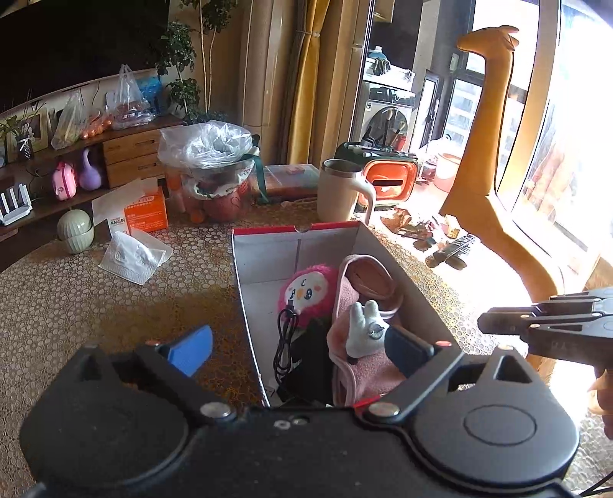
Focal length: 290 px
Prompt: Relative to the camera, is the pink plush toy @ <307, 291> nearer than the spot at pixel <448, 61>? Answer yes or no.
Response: Yes

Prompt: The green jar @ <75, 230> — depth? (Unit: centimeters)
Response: 42.0

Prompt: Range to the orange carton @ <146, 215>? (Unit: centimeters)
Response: 50.4

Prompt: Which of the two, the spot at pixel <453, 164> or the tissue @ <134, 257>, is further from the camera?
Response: spot at pixel <453, 164>

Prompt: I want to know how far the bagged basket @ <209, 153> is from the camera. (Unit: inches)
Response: 18.1

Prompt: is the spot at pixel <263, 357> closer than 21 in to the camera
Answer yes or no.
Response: Yes

